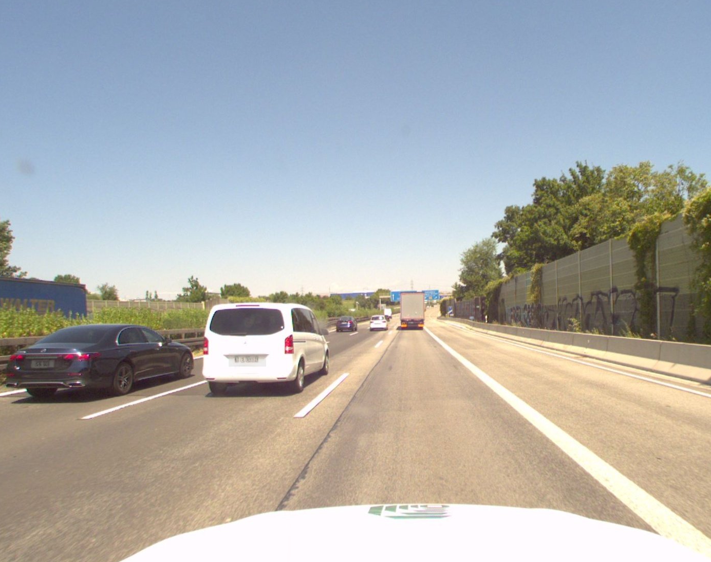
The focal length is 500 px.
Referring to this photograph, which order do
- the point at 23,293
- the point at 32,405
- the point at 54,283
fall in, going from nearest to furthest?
the point at 32,405 < the point at 23,293 < the point at 54,283

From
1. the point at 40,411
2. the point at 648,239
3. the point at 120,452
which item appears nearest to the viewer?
the point at 120,452

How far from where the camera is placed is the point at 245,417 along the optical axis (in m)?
7.89

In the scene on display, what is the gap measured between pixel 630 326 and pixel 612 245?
4.67 m

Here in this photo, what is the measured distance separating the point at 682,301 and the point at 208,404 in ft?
46.7

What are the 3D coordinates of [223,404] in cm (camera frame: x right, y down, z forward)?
(-228, 218, 892)

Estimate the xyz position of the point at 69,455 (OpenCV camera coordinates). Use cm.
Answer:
(-322, 198, 590)

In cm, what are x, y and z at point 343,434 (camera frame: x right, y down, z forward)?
(-12, 198, 640)

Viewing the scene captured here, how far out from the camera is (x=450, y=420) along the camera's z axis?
22.8 ft

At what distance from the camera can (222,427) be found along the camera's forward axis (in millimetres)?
7072

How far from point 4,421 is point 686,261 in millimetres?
17177

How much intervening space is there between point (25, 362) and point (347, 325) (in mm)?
41655

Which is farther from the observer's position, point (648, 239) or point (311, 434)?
point (648, 239)

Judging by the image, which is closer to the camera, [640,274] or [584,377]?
[584,377]

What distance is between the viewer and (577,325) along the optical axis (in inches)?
887

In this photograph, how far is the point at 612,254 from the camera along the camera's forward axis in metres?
20.2

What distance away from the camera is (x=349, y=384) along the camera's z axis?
36.8 ft

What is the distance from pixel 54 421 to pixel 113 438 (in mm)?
1871

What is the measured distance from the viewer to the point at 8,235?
49.1m

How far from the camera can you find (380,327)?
49.9m

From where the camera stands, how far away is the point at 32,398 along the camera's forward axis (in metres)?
8.24

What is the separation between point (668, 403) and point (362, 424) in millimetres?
5206

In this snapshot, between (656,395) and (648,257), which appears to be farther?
(648,257)
